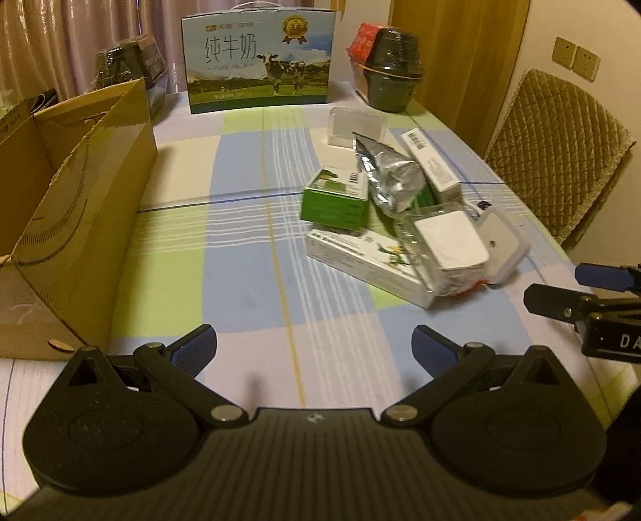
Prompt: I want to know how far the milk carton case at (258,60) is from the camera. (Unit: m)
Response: About 0.449 metres

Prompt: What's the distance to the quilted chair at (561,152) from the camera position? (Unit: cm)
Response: About 57.5 centimetres

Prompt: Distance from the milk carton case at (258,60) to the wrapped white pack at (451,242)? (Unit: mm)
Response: About 455 millimetres

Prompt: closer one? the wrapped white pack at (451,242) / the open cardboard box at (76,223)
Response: The open cardboard box

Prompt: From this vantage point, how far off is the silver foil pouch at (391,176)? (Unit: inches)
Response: About 12.9 inches

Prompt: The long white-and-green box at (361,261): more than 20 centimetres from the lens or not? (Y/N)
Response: Y

